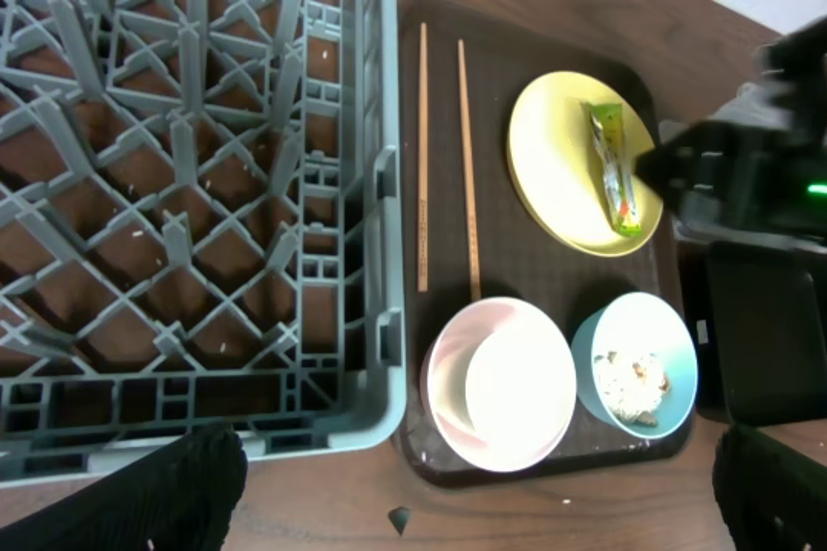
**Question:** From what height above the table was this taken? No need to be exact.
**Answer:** ~36 cm

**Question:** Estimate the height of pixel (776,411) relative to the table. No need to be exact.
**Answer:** ~0 cm

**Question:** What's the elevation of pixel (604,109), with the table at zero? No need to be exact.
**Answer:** ~2 cm

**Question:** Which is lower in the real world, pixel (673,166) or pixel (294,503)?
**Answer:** pixel (294,503)

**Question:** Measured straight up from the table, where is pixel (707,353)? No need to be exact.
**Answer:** ~3 cm

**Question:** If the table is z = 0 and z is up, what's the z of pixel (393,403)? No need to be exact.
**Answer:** ~10 cm

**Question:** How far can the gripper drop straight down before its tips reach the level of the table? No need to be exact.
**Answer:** ~27 cm

